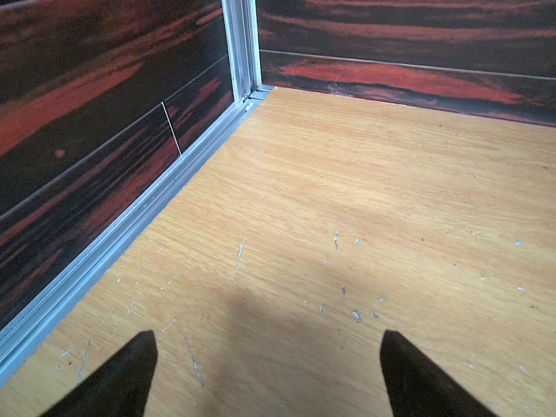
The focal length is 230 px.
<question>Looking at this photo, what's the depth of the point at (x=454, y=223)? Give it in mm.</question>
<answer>221 mm</answer>
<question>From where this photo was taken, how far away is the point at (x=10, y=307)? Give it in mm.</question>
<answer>199 mm</answer>
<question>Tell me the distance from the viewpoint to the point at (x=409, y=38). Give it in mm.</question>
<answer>320 mm</answer>
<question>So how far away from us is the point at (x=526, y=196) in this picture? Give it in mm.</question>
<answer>241 mm</answer>
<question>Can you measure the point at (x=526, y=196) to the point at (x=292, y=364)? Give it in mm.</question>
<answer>267 mm</answer>
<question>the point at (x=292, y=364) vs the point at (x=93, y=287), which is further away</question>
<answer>the point at (x=93, y=287)</answer>
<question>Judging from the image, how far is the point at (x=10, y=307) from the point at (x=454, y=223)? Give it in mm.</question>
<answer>413 mm</answer>
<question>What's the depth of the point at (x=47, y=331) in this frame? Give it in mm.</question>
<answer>175 mm</answer>
